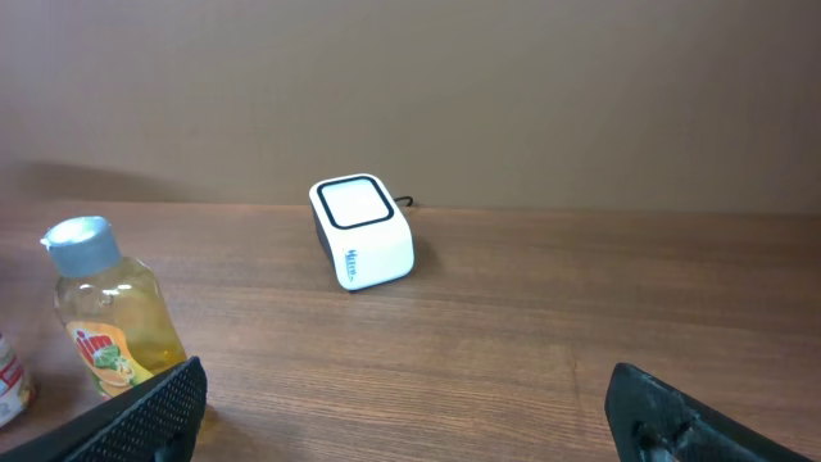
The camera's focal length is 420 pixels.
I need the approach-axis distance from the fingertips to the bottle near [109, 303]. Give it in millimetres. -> 129
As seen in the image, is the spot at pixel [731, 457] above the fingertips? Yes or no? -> no
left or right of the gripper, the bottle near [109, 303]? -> left
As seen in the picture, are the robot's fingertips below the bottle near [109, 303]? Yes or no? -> yes
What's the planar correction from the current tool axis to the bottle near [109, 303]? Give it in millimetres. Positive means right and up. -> -175, -69
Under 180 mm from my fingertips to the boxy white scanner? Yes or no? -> no
